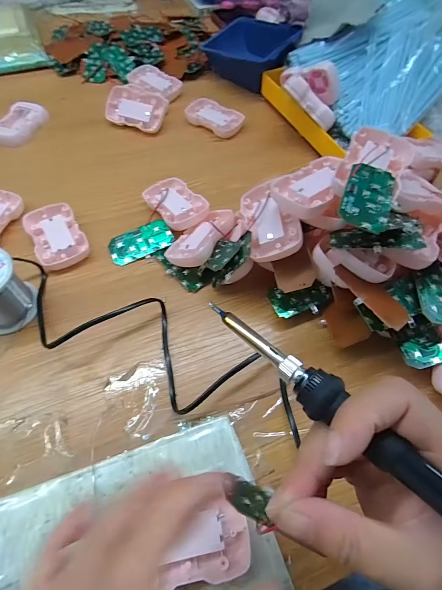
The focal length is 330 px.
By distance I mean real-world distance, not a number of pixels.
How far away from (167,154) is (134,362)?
12.81 inches

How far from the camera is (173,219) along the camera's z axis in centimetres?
39.1

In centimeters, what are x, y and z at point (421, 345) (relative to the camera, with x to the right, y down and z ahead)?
(19.1, 4.8, 31.1)

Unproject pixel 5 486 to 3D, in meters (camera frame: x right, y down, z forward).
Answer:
(-0.172, 0.153, 0.262)

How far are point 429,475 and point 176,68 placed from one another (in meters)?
0.66

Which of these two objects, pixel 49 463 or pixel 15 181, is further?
pixel 15 181

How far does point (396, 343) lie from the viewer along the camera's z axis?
320 mm

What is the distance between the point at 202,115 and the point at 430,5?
352mm

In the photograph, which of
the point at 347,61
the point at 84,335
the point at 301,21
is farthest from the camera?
the point at 301,21

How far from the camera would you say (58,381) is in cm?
30.6

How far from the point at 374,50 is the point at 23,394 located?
2.046ft

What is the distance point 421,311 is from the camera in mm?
294

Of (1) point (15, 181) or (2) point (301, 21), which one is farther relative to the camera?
(2) point (301, 21)

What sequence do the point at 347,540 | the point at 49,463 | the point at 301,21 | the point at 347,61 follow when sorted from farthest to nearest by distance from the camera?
1. the point at 301,21
2. the point at 347,61
3. the point at 49,463
4. the point at 347,540

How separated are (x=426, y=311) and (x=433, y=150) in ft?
0.97

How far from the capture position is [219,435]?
0.932ft

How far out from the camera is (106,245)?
0.39m

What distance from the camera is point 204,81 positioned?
56.5cm

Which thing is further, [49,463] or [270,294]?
[270,294]

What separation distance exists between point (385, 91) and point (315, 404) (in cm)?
49.4

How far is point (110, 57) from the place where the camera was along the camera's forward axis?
569 mm

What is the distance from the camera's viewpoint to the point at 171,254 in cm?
36.8

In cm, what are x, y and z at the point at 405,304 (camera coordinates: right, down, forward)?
(16.8, 0.9, 29.8)
